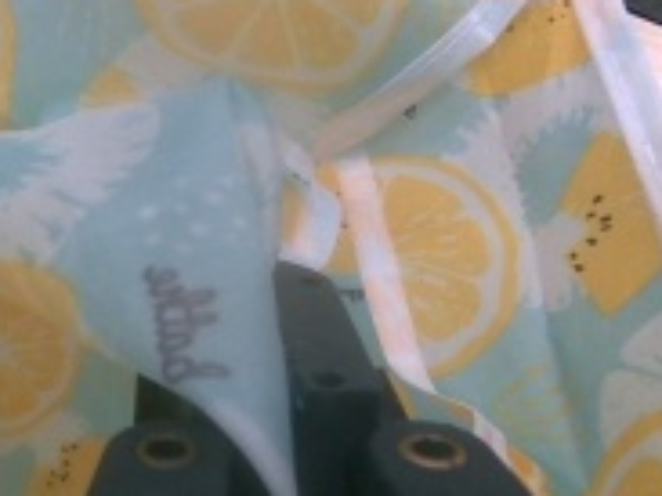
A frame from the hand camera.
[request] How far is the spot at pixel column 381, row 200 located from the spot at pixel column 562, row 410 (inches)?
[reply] 2.6 inches.
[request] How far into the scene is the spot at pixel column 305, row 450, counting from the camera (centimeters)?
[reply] 7.9 centimeters.
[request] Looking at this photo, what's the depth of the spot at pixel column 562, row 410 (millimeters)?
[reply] 198 millimeters.
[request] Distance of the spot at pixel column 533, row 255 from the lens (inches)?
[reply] 8.1 inches.
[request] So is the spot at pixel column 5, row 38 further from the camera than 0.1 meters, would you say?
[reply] Yes.
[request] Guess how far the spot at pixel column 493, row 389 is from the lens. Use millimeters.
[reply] 198 millimeters.
